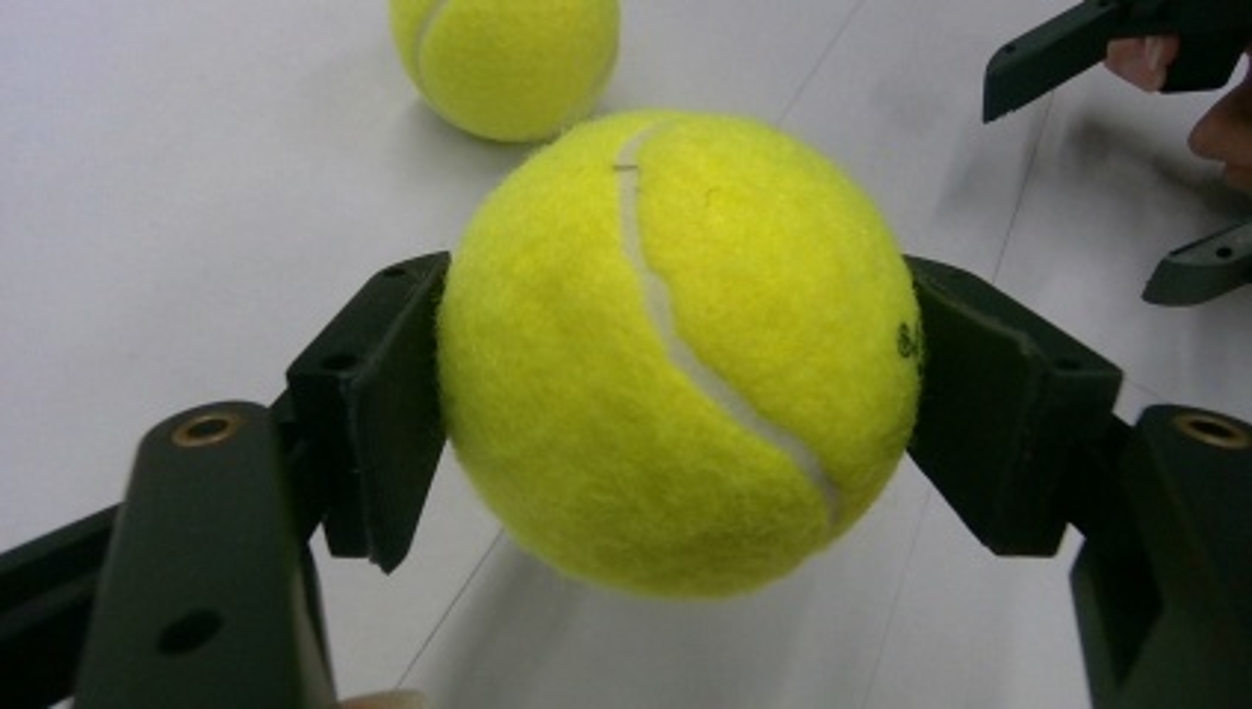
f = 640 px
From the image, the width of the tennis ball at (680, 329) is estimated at 2.6 in.
